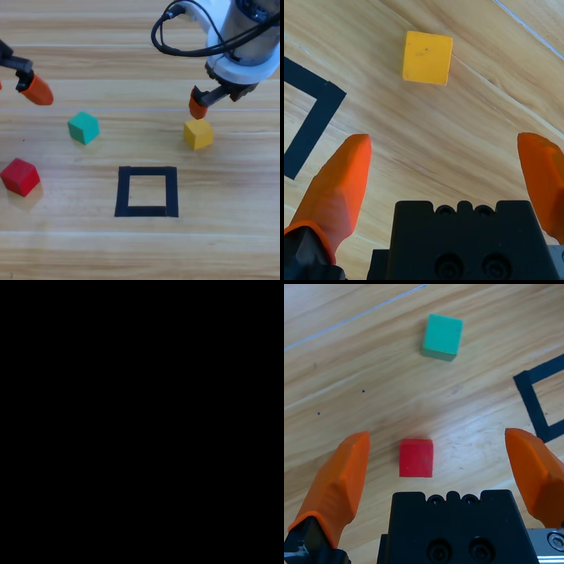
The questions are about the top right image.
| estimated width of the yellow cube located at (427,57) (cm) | 4.0 |
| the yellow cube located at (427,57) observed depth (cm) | 22.2 |
